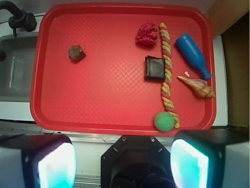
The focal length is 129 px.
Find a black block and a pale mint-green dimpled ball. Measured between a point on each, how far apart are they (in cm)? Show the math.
Black block: pixel (155, 68), depth ≈ 27.6 cm
Pale mint-green dimpled ball: pixel (164, 121), depth ≈ 26.2 cm
Offset in the image plane ≈ 11.1 cm
Depth offset = 27.6 − 26.2 = 1.4 cm
Straight-line distance = √(offset in the image plane² + depth offset²) = √(11.1² + 1.4²) = 11.2 cm
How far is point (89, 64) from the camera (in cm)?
30.2
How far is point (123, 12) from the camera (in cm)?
30.9
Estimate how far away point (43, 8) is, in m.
0.310
